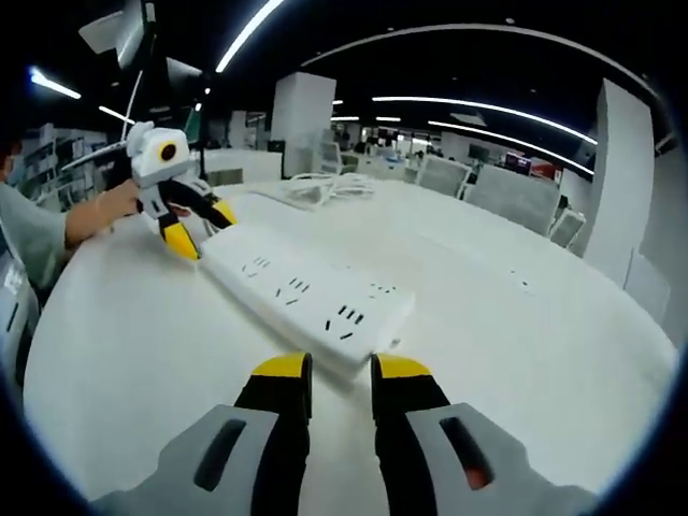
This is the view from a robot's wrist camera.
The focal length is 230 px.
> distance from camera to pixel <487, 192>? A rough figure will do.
86 centimetres.
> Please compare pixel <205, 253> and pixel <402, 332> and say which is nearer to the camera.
Pixel <402, 332>.
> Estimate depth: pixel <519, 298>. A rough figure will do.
22 centimetres.
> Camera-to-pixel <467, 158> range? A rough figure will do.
386 centimetres.
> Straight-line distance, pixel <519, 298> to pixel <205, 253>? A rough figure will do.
37 centimetres.
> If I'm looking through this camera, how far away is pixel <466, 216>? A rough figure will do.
57 centimetres.
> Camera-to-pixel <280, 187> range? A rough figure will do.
56 centimetres.
